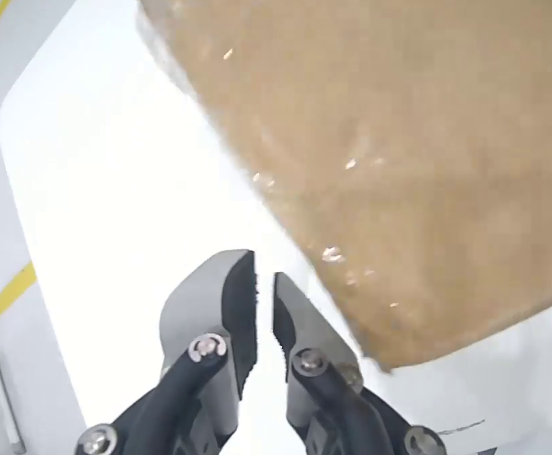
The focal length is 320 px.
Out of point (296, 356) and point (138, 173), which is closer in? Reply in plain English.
Point (296, 356) is in front.
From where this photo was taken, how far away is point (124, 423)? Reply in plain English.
That's 7.1 centimetres.
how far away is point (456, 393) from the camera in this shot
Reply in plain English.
It's 20.0 centimetres away.
